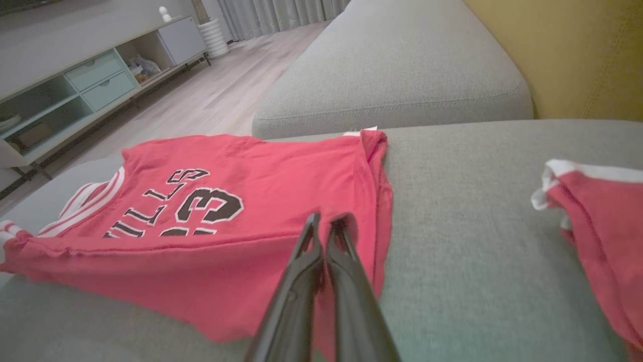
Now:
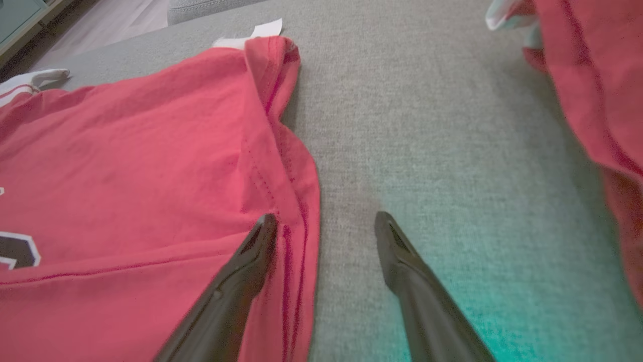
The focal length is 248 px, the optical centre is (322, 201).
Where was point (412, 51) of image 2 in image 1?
[473, 207]
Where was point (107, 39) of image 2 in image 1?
[182, 117]
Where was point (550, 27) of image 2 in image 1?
[580, 234]
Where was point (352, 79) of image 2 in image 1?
[430, 225]
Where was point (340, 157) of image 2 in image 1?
[428, 291]
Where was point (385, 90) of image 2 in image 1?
[456, 239]
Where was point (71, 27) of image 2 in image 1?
[153, 103]
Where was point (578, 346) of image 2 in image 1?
out of view
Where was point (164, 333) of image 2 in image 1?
out of view
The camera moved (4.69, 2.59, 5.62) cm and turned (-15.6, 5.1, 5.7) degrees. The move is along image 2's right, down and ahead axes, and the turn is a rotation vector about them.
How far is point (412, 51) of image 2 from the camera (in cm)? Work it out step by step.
Same point in image 1: (473, 207)
Lens distortion: small
Corrected for the turn = (473, 207) rotated by (15.6, -5.1, -5.7) degrees = (446, 126)
Disparity in y = 126 - 51 = 75 px
Pixels from centre = 126 - 201 = -75 px
Depth = (focal length · move down - pixels from centre · move ahead) / disparity = (248 · 2.59 - (-75) · 5.62) / 75 = (642.32 - (-421.5)) / 75 = 1063.82 / 75 = 14.2 cm
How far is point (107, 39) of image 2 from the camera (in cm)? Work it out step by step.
Same point in image 1: (182, 117)
Lens distortion: too large to triangulate
Estimated depth ≈ 131.0 cm
